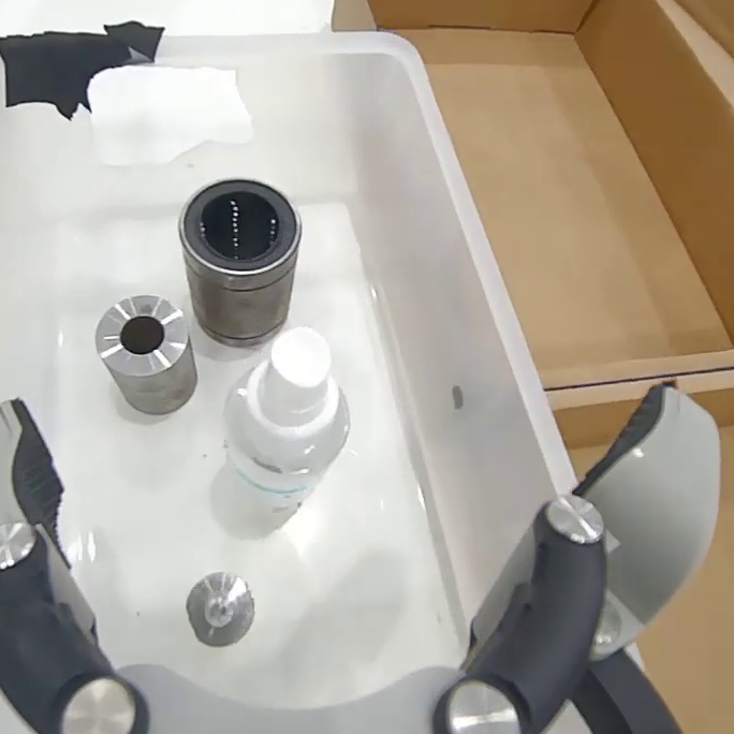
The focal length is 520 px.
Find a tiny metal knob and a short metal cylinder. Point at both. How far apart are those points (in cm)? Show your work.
Tiny metal knob: pixel (220, 606), depth ≈ 17.6 cm
Short metal cylinder: pixel (147, 356), depth ≈ 21.0 cm
Offset across the image ≈ 9.4 cm
Depth offset = 21.0 − 17.6 = 3.4 cm
Distance = √(offset across the image² + depth offset²) = √(9.4² + 3.4²) = 10.0 cm
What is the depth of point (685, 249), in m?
0.325
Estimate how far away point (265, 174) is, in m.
0.281
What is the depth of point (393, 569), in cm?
23.6
